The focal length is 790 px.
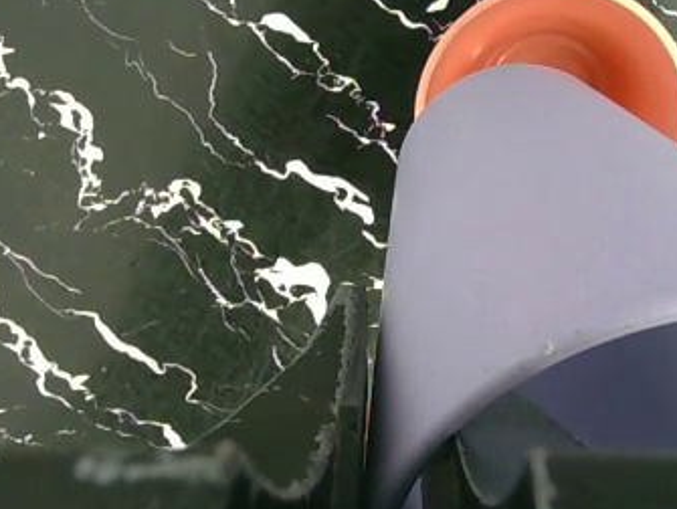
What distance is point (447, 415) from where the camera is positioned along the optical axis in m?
0.08

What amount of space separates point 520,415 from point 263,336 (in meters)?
0.35

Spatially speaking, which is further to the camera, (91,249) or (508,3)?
(91,249)

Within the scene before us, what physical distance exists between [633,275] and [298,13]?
13.31 inches

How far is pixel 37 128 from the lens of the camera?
1.423 ft

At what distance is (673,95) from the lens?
0.24 metres

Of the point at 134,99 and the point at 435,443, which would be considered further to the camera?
the point at 134,99

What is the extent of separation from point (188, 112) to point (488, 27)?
0.20m

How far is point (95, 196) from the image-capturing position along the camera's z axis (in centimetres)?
43.6

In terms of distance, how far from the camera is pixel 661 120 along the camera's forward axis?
0.802ft

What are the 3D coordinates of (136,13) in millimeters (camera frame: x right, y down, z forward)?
(-102, -123, 404)

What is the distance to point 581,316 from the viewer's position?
0.07 m

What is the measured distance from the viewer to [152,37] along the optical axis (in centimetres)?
40.5

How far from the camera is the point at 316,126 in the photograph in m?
0.40

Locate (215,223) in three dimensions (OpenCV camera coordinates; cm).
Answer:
(-6.4, -1.7, 42.3)

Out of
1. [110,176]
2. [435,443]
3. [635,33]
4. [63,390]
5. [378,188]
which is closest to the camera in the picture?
[435,443]

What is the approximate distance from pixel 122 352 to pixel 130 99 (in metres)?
0.14
